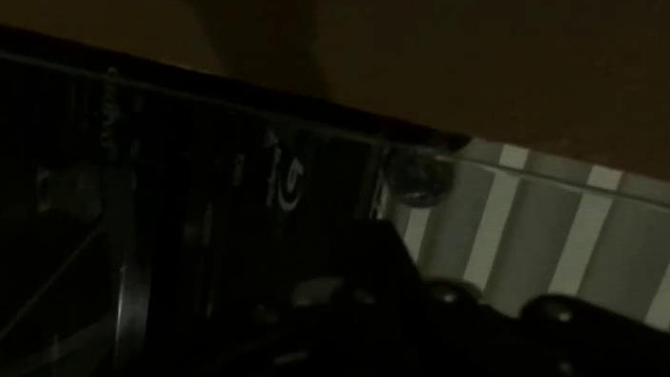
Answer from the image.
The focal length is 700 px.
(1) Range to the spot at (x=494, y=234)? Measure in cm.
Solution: Approximately 32.3 centimetres.
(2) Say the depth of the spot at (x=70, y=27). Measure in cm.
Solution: Approximately 19.1 centimetres.
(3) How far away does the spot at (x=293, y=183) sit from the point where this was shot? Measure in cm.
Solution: Approximately 24.4 centimetres.
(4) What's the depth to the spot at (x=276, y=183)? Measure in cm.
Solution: Approximately 24.6 centimetres.
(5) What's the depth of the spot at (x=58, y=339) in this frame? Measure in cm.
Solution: Approximately 30.0 centimetres.
